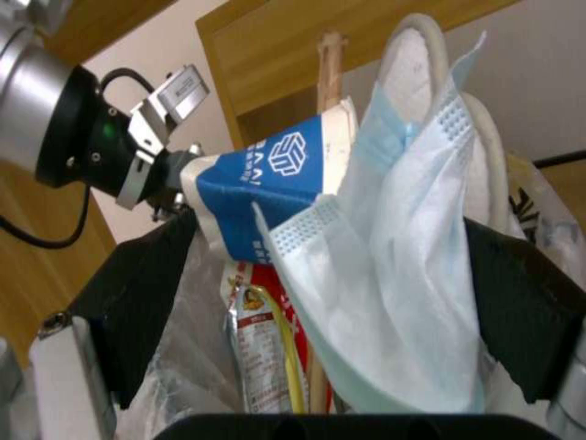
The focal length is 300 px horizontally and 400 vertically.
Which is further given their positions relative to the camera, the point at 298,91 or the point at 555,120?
the point at 555,120

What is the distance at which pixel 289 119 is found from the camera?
374 mm

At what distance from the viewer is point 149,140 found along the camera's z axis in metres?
0.211

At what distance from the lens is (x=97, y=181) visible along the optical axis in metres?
0.205

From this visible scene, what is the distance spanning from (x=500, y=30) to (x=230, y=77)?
641 millimetres

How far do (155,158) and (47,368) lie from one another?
0.551 feet

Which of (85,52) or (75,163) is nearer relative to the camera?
(75,163)

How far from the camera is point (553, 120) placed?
0.680 meters

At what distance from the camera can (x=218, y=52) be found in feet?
1.142

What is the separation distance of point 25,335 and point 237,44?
2.220 feet

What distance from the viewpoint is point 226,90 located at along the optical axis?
35.6 centimetres

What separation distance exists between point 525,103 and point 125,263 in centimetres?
87.0

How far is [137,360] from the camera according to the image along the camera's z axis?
0.260 ft

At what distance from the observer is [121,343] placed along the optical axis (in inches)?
2.89

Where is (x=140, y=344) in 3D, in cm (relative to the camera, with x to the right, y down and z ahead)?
(-4.3, 2.6, 8.1)

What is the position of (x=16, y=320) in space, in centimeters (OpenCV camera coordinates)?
(-58.8, 15.9, 61.7)

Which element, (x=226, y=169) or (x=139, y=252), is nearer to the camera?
(x=139, y=252)

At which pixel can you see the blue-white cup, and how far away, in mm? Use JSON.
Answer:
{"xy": [274, 178], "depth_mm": 154}
